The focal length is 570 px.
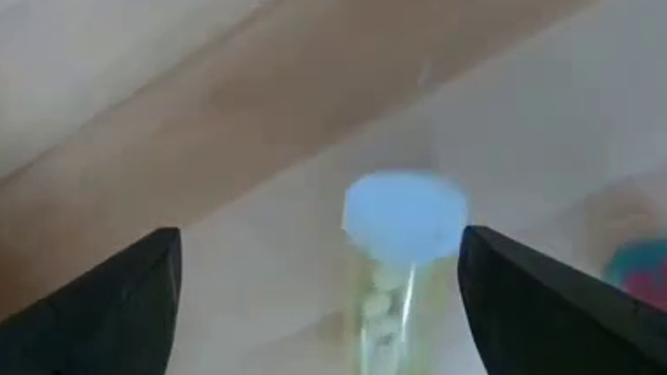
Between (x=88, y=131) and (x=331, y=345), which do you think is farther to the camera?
(x=331, y=345)

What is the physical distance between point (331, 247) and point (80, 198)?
0.226 feet

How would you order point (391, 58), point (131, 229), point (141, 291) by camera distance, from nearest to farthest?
point (141, 291)
point (391, 58)
point (131, 229)

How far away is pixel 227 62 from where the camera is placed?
0.130 metres

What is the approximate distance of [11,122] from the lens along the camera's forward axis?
0.135m

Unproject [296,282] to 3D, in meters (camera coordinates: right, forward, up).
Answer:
(-0.011, 0.161, -0.026)

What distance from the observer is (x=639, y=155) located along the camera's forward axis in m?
0.144

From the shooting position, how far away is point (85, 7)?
122mm

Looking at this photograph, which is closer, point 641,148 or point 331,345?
point 641,148

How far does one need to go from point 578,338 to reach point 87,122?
0.115 metres

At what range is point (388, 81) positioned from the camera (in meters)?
0.133

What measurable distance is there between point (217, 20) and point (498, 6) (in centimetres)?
6.2

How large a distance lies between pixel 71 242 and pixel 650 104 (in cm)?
15.0

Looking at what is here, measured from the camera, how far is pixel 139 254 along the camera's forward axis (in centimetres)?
8.9

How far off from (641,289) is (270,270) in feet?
0.309

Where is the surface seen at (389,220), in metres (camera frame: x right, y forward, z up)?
(0.012, 0.134, -0.007)

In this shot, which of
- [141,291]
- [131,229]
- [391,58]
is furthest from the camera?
[131,229]

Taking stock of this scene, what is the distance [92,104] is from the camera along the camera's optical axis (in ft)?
0.439

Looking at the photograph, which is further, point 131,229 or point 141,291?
point 131,229

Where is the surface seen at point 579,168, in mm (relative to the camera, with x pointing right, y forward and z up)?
(59, 145, 5)

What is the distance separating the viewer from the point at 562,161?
0.144 meters

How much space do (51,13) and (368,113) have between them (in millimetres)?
78

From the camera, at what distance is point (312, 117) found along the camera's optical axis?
0.137 meters
